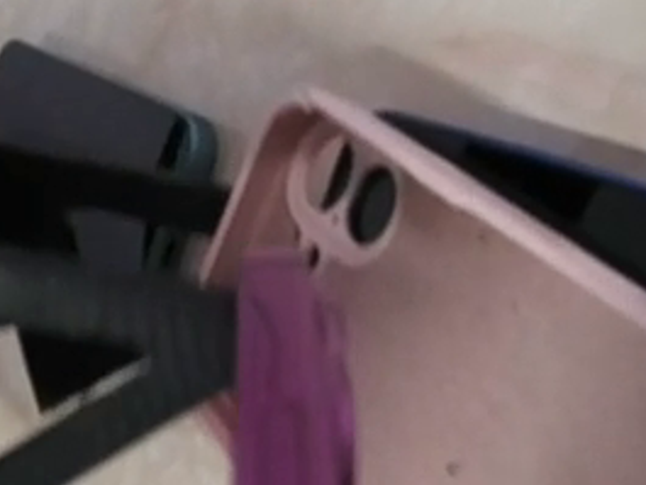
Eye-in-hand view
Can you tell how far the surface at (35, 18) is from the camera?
446 mm.
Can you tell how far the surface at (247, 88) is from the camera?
322 mm.
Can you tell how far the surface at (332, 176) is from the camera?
263 mm.
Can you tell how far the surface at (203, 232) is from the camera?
281 mm.
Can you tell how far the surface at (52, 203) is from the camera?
285 mm.
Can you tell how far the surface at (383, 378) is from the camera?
233 mm.
